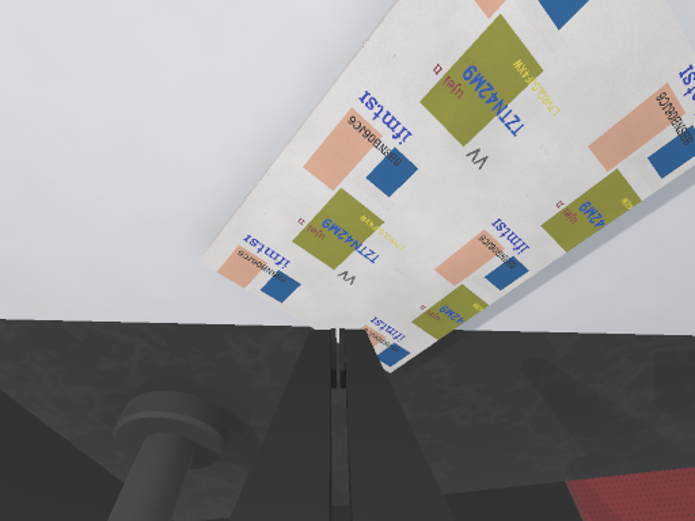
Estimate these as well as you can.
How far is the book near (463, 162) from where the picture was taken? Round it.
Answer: 17 cm
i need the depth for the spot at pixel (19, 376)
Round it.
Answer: 28 cm
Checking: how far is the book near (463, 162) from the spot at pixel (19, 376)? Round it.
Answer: 35 cm
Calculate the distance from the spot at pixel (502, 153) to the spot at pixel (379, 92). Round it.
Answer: 6 cm
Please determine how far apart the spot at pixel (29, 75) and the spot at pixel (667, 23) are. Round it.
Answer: 26 cm
